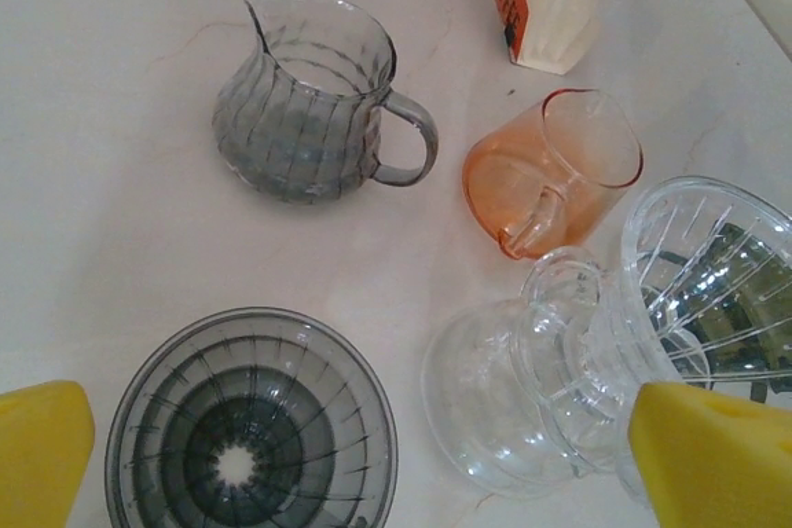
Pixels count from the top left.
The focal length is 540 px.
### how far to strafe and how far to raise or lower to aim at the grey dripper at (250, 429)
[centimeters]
Move the gripper 5.1 centimetres left and 13.6 centimetres down.

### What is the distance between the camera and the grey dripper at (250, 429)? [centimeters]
It's roughly 25.8 centimetres from the lens.

